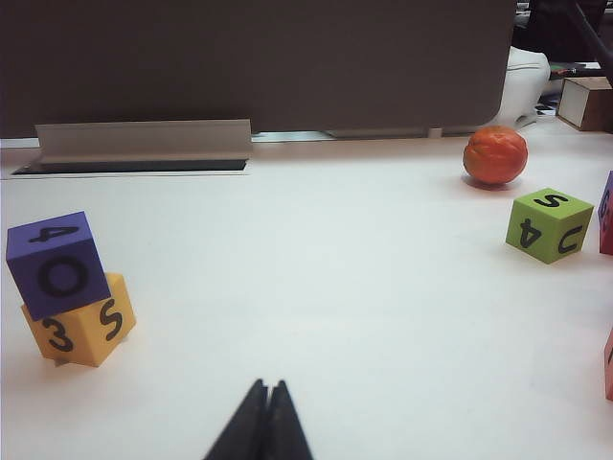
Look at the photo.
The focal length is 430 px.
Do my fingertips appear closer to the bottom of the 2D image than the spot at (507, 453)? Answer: no
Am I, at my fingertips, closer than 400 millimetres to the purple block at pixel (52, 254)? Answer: yes
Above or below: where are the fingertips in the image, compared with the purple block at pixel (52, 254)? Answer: below
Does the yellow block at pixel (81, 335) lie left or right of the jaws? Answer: left
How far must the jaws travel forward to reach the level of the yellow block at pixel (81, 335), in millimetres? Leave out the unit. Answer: 161
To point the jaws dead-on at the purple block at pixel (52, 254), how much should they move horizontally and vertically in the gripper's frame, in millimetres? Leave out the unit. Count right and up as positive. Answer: -164, -82
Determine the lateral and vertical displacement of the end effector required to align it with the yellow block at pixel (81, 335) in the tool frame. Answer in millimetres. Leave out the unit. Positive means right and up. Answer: -158, -147
